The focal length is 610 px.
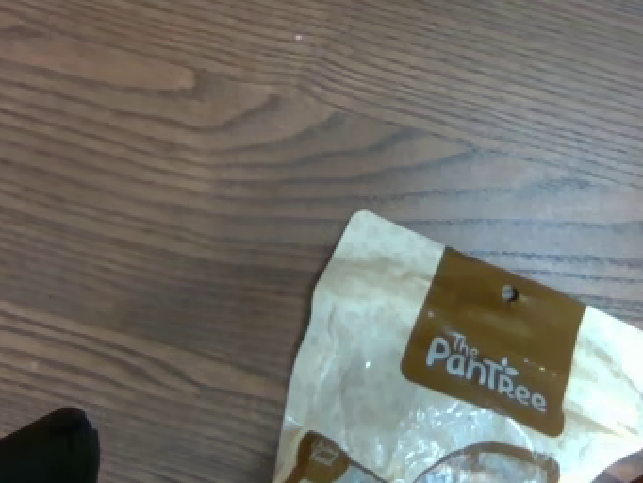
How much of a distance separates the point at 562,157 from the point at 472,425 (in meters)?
0.13

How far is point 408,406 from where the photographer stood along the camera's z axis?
9.62 inches

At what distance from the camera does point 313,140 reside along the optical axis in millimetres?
286

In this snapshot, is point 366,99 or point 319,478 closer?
point 319,478

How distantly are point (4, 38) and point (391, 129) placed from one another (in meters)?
0.18

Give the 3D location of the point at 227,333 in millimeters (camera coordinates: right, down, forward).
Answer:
(-41, 41, 285)

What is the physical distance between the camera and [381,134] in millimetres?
282

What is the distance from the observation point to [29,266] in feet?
0.98

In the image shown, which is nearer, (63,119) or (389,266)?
(389,266)

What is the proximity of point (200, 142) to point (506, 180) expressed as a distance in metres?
0.14

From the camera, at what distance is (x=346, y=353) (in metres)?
0.26

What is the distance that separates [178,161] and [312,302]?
3.52 inches

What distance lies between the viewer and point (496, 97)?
27.7 centimetres

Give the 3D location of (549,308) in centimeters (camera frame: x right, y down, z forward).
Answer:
(10.2, 3.0, 26.3)

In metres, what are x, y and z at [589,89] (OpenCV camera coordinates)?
(0.126, -0.072, 0.272)

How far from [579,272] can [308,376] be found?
0.13 meters

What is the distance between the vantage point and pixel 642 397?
25.3cm

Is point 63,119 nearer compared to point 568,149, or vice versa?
point 568,149

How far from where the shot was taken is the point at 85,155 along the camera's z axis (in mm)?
298

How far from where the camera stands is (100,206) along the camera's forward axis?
29.6cm

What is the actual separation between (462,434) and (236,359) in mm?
106
